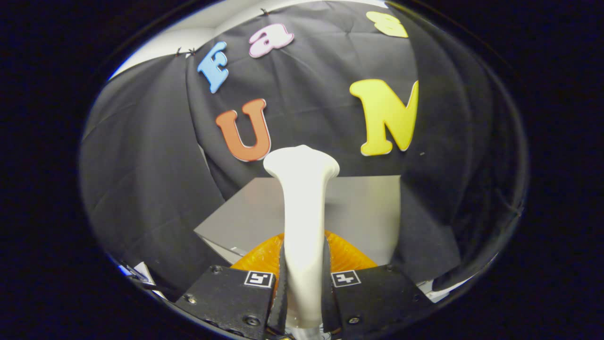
How far away from the viewer does the spot at (x=225, y=131) sit?
Options: 1345mm | 616mm | 130mm | 283mm

616mm

How far away from the viewer does the spot at (x=303, y=115) sit?
Options: 257mm | 516mm

516mm

How far away from the viewer does the spot at (x=273, y=255) sit?
Options: 95mm | 57mm

95mm

How far away from the viewer does the spot at (x=260, y=62) sit?
Options: 1458mm | 800mm | 439mm

439mm

How far away from the viewer does the spot at (x=363, y=105) sit?
Options: 44mm | 96mm | 206mm | 442mm

442mm

